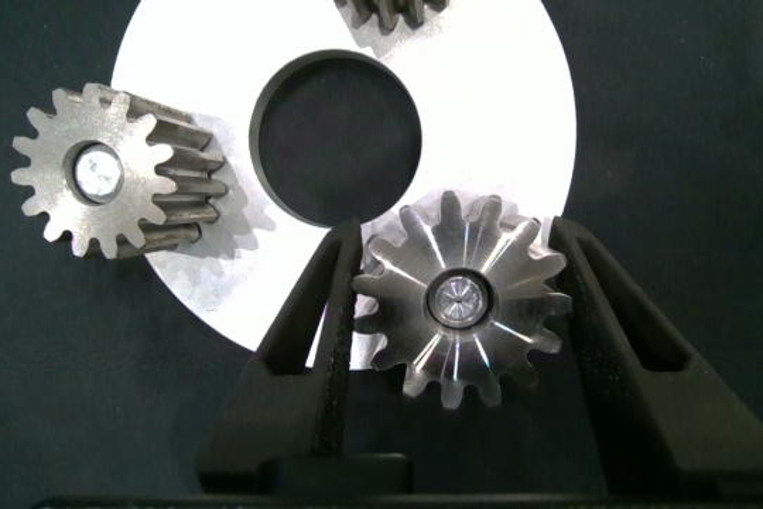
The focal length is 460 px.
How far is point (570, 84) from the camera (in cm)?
12.0
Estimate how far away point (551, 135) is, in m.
0.121
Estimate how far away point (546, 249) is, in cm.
10.5
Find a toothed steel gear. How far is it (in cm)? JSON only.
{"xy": [120, 168], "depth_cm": 11.0}
